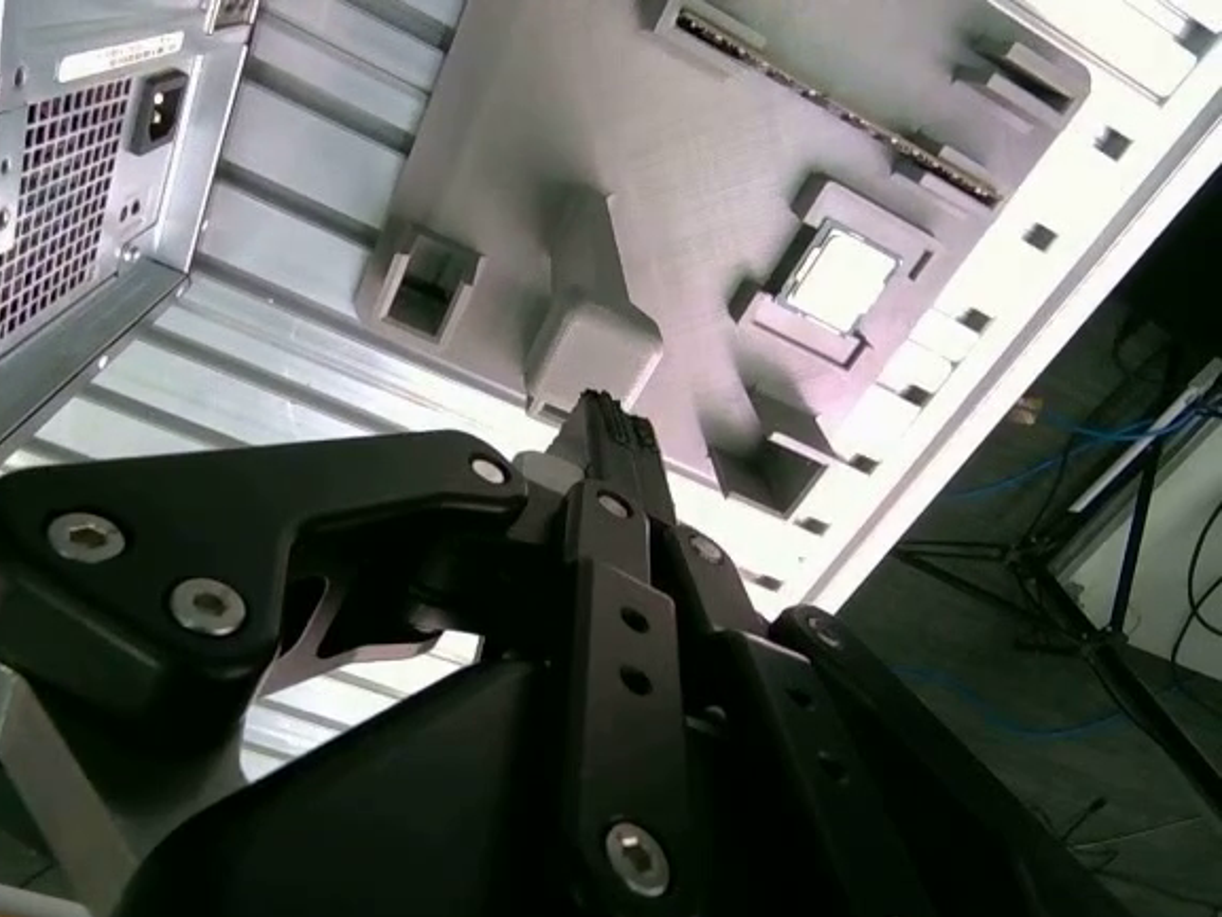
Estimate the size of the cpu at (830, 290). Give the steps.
Real size ≈ 3.5 cm
Opposite edges: (812, 319), (863, 239)
Size in pixels = sqrt((863 - 812)^2 + (319 - 239)^2) = 95 px
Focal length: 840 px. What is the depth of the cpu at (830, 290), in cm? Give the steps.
Distance from the camera = focal length * real size / size in pixels = 840 * 3.5 / 95 = 30.9 cm
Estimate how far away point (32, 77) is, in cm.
16.4
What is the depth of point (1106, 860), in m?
1.969
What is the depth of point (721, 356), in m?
0.362
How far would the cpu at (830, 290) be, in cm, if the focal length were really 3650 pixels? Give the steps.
Distance from the camera = focal length * real size / size in pixels = 3650 * 3.5 / 95 = 134.5 cm
